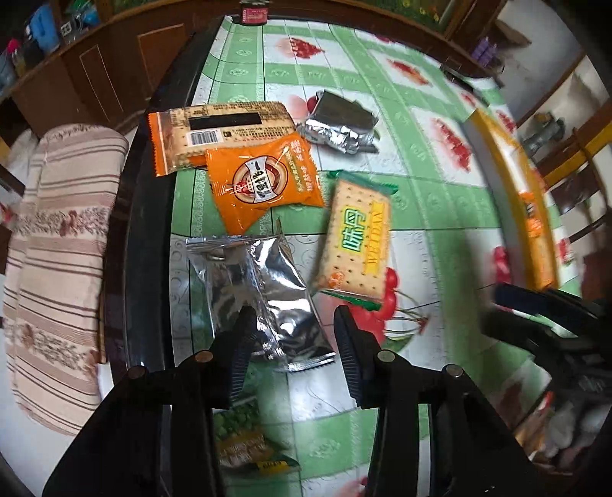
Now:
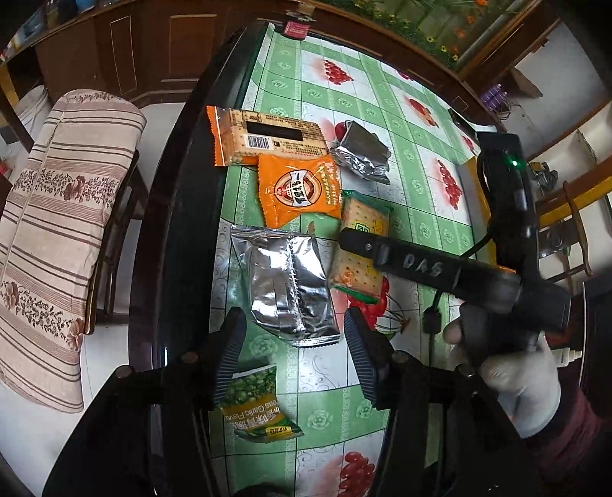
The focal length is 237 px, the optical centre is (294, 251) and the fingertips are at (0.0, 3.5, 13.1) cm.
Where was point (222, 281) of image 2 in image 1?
[183, 307]
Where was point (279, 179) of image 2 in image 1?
[235, 173]
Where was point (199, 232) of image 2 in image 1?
[150, 254]
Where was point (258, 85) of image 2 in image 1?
[213, 78]
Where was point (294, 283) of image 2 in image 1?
[262, 299]
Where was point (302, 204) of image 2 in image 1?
[266, 198]
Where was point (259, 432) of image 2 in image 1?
[247, 468]
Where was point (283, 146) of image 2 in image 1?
[236, 135]
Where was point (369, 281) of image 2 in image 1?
[366, 281]
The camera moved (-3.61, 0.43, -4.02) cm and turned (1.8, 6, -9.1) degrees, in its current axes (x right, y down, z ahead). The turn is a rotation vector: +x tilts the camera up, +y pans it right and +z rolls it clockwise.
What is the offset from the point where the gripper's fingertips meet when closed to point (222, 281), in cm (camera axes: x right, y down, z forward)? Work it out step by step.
Same point in image 1: (183, 307)
Lens distortion: too large to triangulate
Estimated depth ≈ 16.7 cm
Right of the camera ≈ -5.3 cm
Down from the camera ≈ 2.3 cm
From the fingertips = (right, down, depth) - fingertips = (-5.3, 2.3, 16.7) - (0.0, 3.5, 13.1) = (-5.3, -1.2, 3.6) cm
Between the fingers? no
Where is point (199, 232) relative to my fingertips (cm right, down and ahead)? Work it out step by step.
Same point in image 1: (150, 254)
Lens distortion: too large to triangulate
Estimated depth ≈ 16.7 cm
Right of the camera ≈ -7.2 cm
Down from the camera ≈ -1.4 cm
From the fingertips = (right, down, depth) - fingertips = (-7.2, -1.4, 16.7) - (0.0, 3.5, 13.1) = (-7.2, -4.9, 3.6) cm
Between the fingers? no
